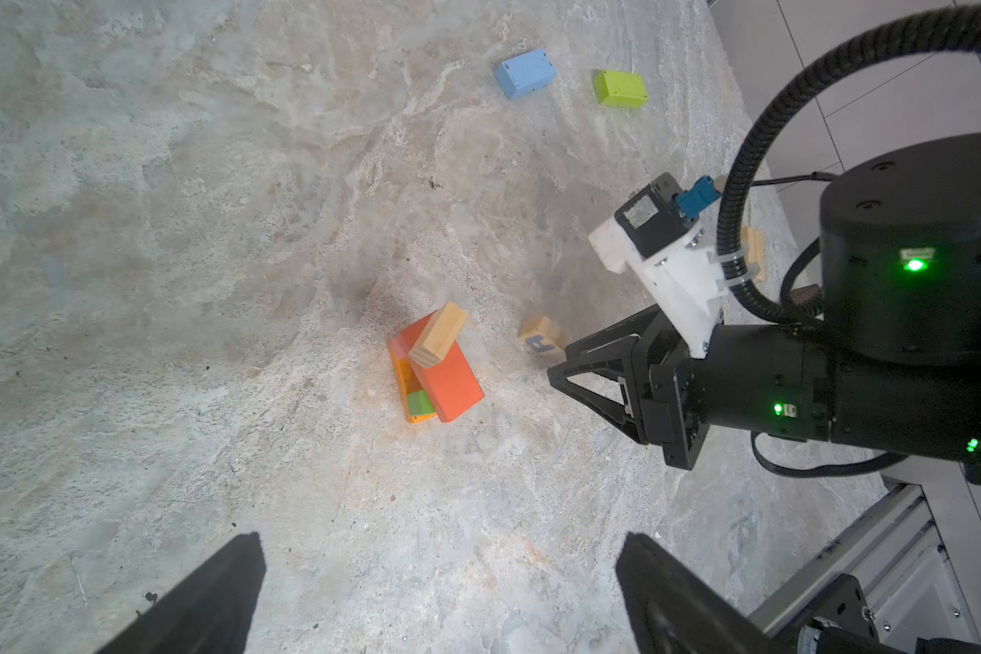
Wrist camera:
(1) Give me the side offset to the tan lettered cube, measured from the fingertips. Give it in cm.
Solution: 8.5 cm right.
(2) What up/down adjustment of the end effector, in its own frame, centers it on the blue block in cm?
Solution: 13.4 cm up.
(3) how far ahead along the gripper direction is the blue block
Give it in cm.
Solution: 38.2 cm.
